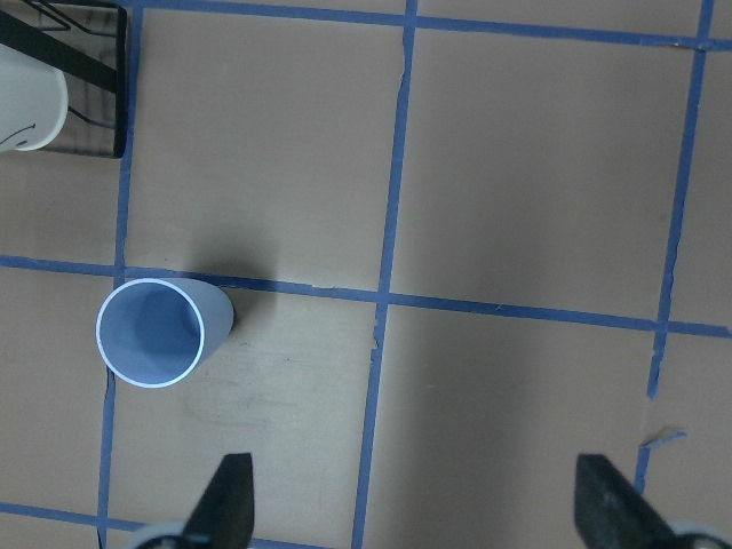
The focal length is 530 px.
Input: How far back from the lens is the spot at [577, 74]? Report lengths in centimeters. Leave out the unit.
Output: 44.4
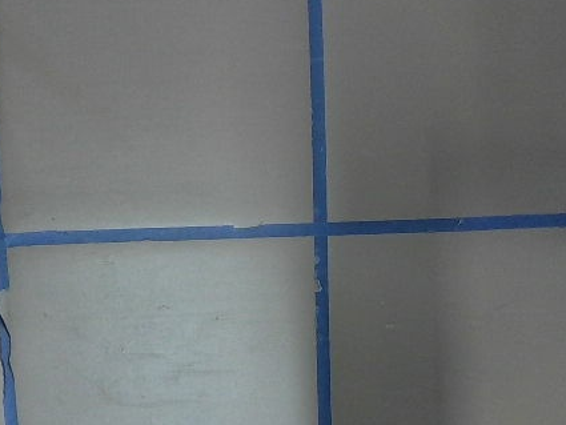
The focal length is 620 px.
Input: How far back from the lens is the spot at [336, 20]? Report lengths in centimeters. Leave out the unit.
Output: 44.4
